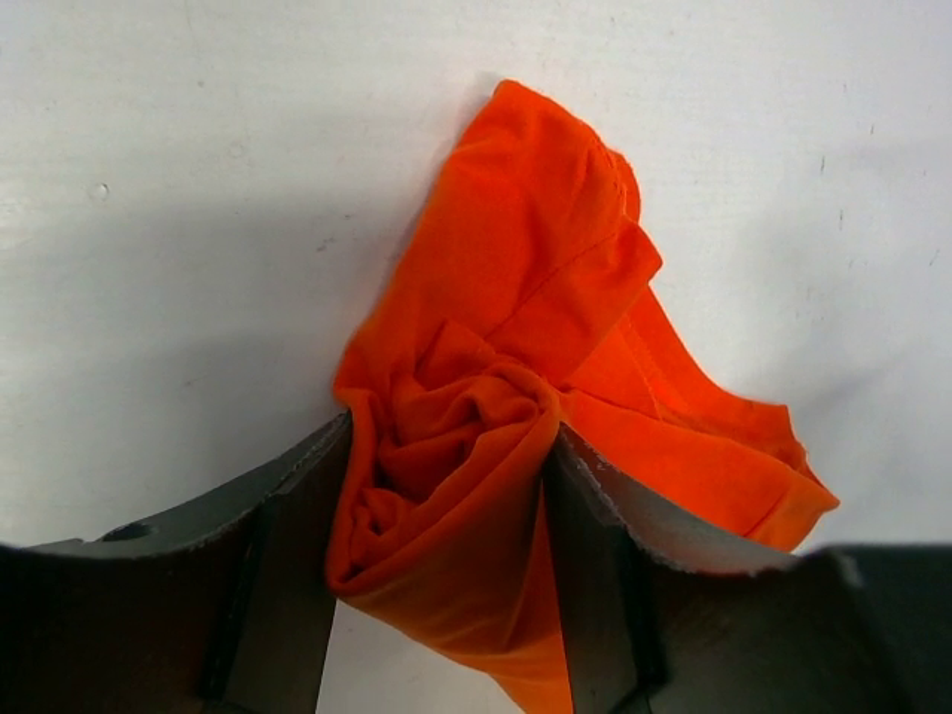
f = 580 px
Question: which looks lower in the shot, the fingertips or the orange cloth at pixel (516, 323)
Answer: The fingertips

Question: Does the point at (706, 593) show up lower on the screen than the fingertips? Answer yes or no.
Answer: Yes

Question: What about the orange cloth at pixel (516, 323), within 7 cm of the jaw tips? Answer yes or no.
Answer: Yes

